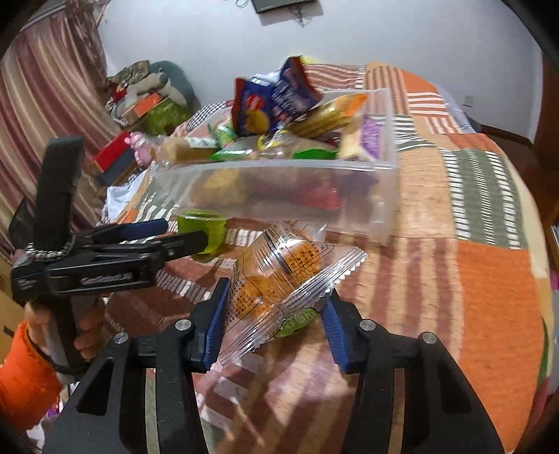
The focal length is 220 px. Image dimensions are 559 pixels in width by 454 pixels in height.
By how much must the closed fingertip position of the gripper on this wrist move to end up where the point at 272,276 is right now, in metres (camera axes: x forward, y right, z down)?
(-0.025, -0.001, -0.015)

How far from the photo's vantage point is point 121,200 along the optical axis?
65.5 cm

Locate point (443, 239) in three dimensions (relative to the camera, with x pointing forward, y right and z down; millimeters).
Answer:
(135, 137, 6)

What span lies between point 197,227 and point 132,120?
160.0 centimetres

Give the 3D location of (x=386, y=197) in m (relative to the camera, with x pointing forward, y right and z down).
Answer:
(0.119, 0.070, -0.022)

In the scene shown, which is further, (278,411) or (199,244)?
(199,244)

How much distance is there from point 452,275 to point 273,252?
0.436ft

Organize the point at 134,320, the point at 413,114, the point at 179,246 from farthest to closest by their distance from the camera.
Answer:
1. the point at 413,114
2. the point at 134,320
3. the point at 179,246

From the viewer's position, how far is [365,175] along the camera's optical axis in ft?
0.368

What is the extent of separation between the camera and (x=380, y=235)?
15.2cm

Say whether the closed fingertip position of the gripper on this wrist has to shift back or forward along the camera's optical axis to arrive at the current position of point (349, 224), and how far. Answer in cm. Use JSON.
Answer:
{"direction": "forward", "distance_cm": 3.0}

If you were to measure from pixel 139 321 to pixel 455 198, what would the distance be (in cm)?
31.4

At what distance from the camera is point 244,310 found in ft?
0.336

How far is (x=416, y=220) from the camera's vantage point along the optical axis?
0.154 m

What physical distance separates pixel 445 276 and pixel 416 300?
3.3 cm

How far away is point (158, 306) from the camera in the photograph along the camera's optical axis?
17.0 cm

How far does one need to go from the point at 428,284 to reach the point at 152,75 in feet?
6.403

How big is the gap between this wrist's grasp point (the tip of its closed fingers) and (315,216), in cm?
7.0

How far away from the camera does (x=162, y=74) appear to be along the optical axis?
3.800 ft

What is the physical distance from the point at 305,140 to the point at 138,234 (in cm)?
18.7

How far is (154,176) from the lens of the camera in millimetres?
214

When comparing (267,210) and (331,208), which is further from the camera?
(267,210)

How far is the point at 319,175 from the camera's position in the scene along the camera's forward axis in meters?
0.128

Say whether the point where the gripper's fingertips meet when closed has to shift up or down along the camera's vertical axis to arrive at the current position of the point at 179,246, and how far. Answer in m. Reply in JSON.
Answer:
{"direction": "up", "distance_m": 0.026}

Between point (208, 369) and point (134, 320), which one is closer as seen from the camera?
point (208, 369)

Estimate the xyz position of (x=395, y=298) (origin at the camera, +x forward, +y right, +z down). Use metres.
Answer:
(0.122, 0.081, 0.044)

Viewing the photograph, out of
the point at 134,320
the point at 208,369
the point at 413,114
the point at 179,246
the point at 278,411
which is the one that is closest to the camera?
the point at 208,369
